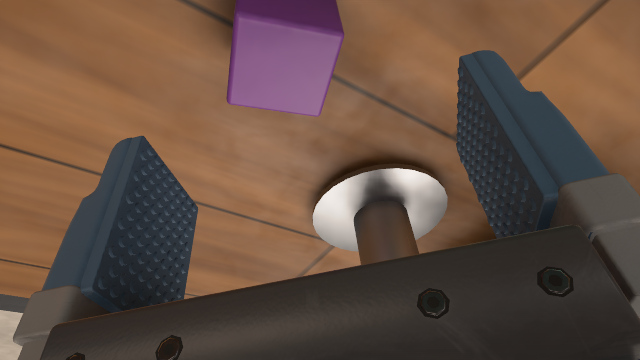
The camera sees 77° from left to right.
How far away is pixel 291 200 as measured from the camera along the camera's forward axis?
261 millimetres

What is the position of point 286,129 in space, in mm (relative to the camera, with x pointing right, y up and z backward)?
(-18, 27, -217)

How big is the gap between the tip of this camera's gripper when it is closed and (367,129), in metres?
0.097

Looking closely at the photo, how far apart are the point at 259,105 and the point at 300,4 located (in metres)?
0.040

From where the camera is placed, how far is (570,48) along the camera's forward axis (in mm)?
194

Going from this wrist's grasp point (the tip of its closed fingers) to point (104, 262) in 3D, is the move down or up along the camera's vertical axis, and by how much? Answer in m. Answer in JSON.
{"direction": "down", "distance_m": 0.031}

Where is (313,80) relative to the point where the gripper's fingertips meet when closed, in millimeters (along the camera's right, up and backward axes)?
(1, 25, -20)

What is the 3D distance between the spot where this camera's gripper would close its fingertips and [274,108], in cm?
3.5

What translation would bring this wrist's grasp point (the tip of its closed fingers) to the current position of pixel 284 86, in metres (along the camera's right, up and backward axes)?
(-0.010, 0.023, -0.021)

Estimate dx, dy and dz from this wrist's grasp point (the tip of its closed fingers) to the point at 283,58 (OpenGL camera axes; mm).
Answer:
(-10, 31, -12)

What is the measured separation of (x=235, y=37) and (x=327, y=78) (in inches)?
1.42

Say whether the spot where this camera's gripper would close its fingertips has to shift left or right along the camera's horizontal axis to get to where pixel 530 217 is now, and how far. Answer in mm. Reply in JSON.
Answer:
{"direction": "right", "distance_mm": 48}

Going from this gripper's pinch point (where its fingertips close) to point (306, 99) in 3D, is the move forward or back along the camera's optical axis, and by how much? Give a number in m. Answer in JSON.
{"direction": "forward", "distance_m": 0.026}

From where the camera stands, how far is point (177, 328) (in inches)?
2.69

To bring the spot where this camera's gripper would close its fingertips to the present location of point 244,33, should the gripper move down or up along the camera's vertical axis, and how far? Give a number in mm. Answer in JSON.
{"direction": "up", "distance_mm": 37}

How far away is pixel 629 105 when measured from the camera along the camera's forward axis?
0.224 m

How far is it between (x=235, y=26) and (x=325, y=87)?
0.130 ft

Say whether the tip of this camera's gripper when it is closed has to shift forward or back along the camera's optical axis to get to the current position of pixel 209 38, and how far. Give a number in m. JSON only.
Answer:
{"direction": "forward", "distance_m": 0.044}

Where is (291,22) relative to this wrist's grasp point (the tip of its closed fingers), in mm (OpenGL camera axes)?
(-6, 41, -4)

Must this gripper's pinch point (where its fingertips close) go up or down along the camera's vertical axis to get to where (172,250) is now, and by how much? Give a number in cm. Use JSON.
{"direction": "down", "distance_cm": 3.4}
